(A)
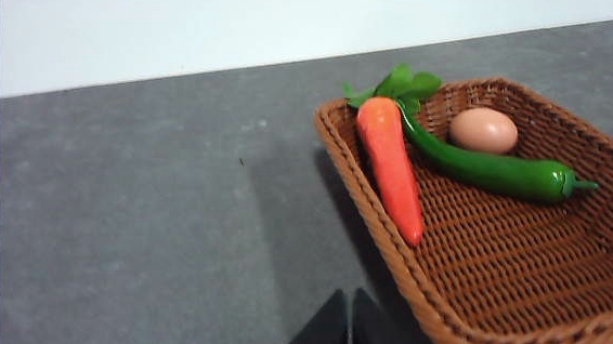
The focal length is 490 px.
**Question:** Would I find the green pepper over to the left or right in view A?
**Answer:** right

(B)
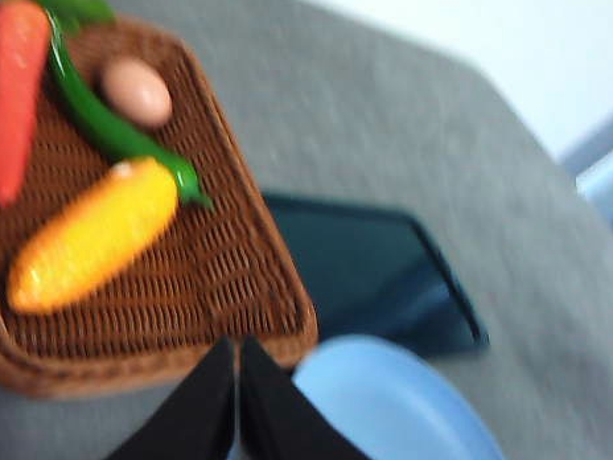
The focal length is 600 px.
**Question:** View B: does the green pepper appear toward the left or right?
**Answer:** left

